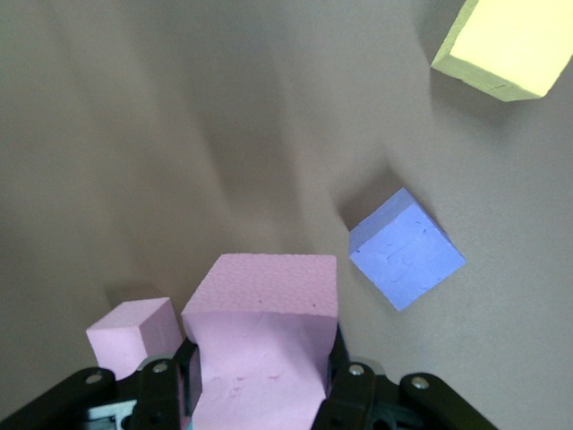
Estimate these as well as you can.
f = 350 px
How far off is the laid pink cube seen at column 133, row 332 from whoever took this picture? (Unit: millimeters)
approx. 322 mm
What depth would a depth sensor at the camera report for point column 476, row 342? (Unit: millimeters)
approx. 319 mm
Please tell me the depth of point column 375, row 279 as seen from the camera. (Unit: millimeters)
approx. 259 mm
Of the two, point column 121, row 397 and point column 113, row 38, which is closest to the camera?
point column 121, row 397
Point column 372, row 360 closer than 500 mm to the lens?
yes
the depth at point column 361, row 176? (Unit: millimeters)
approx. 299 mm
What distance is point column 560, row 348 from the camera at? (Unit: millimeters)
approx. 305 mm
